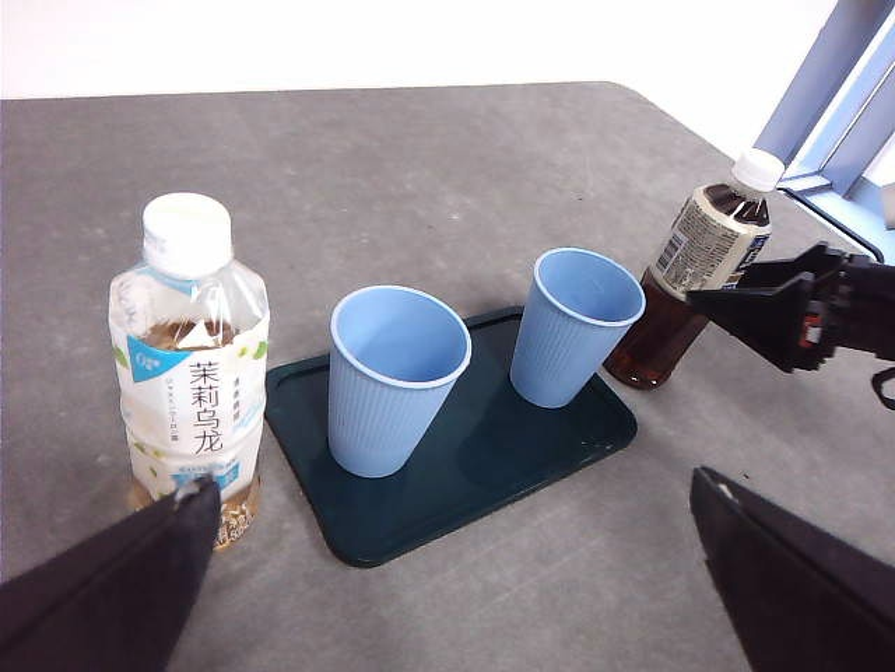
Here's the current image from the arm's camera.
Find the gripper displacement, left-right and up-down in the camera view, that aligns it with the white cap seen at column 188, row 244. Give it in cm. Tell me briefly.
About 10.1cm to the left and 2.0cm up.

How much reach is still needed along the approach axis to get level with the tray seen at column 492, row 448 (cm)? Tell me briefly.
Close to 30.5cm.

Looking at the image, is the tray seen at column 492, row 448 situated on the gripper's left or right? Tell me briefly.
Right!

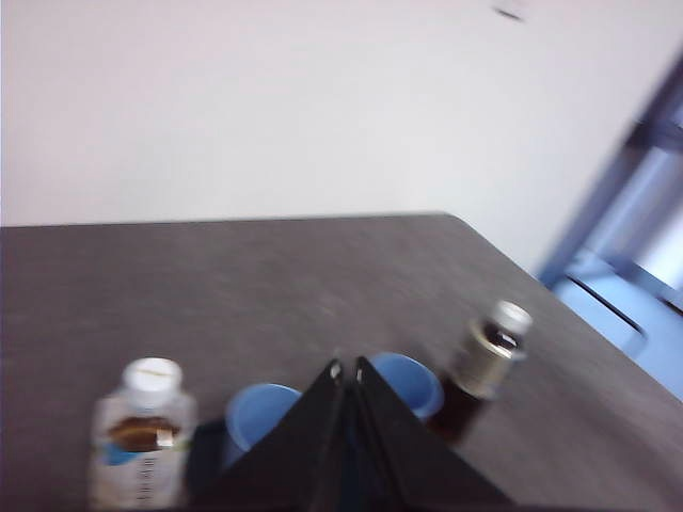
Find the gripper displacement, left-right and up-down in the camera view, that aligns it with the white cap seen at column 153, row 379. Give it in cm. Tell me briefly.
About 13.1cm to the left and 11.8cm down.

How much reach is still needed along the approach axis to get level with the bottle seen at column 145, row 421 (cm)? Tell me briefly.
Close to 16.3cm.

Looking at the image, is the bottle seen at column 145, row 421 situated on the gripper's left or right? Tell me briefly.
Left!

